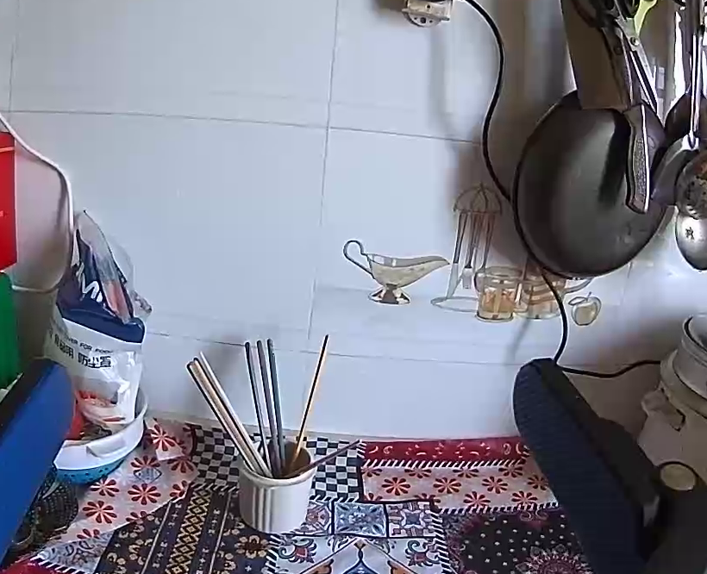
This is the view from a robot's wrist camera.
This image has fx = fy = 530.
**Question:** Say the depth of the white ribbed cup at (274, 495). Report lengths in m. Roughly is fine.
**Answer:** 0.57m

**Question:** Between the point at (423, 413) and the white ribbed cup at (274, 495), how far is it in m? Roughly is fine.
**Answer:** 0.26m

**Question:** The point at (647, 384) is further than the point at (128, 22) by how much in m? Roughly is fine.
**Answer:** 0.20m

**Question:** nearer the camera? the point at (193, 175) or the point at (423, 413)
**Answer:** The point at (193, 175)

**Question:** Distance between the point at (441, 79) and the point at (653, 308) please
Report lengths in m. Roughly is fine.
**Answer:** 0.46m

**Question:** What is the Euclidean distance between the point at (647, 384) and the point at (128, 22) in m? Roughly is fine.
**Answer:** 0.92m

